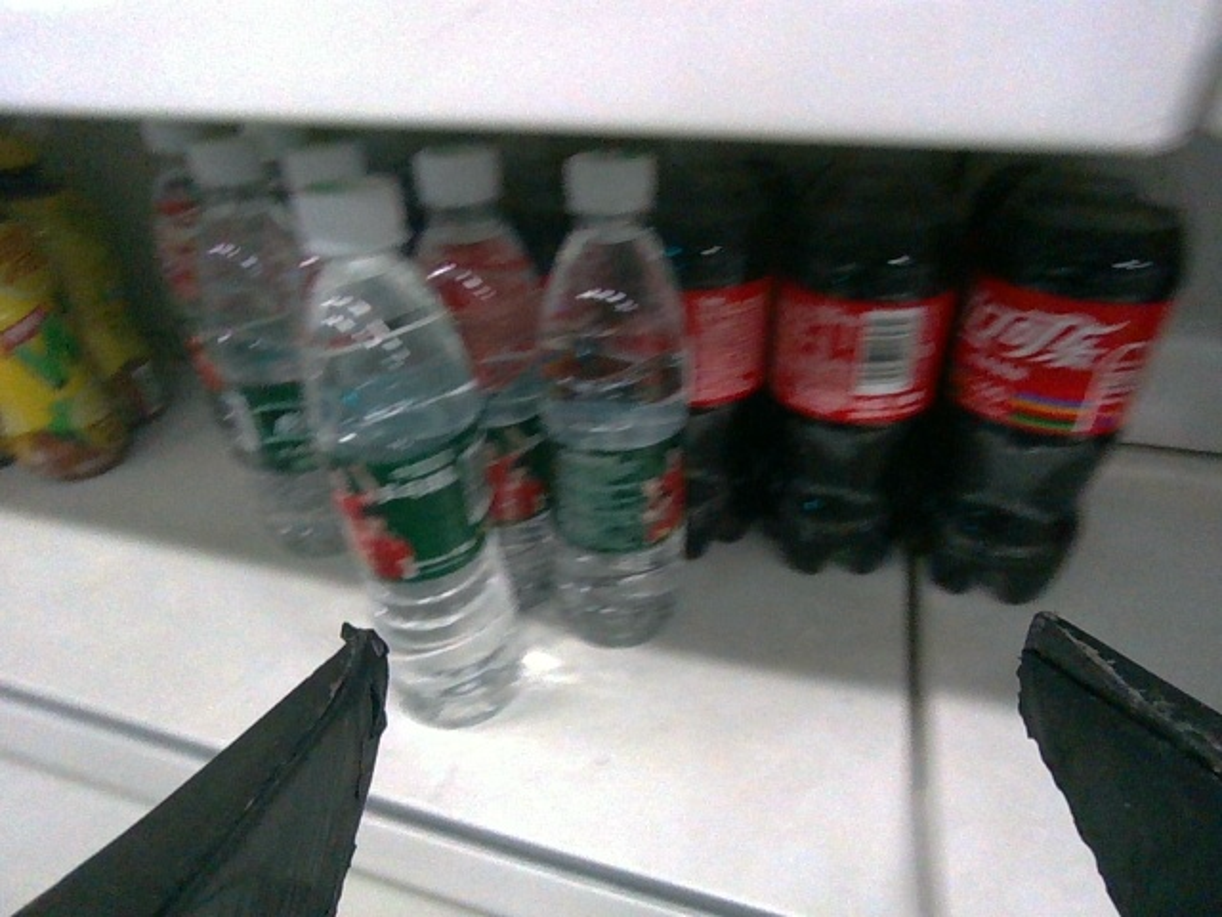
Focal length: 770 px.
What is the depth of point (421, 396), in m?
0.26
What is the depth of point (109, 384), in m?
0.52
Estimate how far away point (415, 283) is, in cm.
25.6
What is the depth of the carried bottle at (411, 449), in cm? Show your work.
Actual size ≈ 5.3 cm
Edges: (331, 475), (479, 429)
Size in the image = √((479 - 331)² + (475 - 429)²) = 155 px
Depth = focal length · actual size / size in the image = 770 · 5.3 / 155 = 26.3 cm
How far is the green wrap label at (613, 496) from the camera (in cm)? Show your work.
Actual size ≈ 5.7 cm
Edges: (556, 502), (683, 490)
Size in the image = √((683 - 556)² + (502 - 490)²) = 128 px
Depth = focal length · actual size / size in the image = 770 · 5.7 / 128 = 34.3 cm
